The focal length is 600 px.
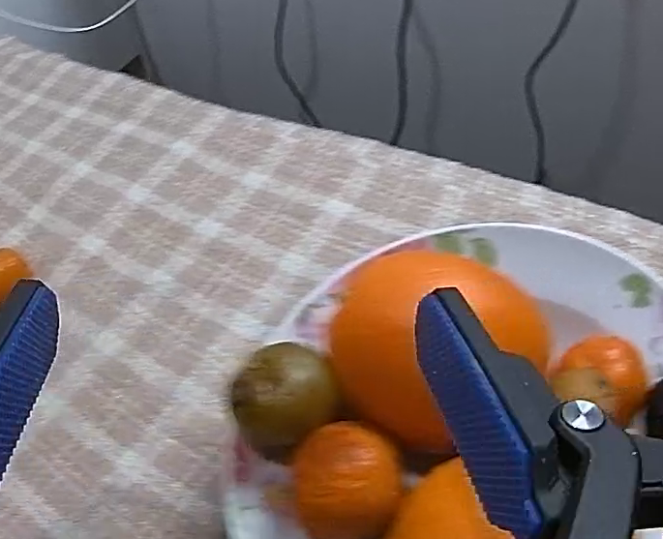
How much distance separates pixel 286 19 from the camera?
502 millimetres

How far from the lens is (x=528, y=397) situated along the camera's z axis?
90 mm

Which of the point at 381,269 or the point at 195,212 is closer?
the point at 381,269

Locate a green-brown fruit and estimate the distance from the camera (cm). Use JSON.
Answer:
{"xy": [284, 391], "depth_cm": 17.5}

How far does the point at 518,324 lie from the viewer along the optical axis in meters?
0.176

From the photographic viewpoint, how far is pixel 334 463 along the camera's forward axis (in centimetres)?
16.7

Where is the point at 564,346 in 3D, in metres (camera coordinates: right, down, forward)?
(0.093, 0.034, 0.224)

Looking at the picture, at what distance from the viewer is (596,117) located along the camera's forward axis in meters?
0.434

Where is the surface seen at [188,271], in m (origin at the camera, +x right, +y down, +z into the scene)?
(-0.067, 0.002, 0.276)

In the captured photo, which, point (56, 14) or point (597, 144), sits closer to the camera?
point (597, 144)

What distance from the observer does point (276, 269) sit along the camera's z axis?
275mm

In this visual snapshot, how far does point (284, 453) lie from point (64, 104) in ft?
0.966

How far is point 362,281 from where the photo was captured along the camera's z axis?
19.1 cm

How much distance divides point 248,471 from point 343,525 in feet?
0.130

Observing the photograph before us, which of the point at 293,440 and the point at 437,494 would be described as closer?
the point at 437,494

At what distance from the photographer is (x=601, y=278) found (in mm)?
222

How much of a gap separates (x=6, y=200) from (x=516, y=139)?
40.0cm

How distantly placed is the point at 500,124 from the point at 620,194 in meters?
0.126
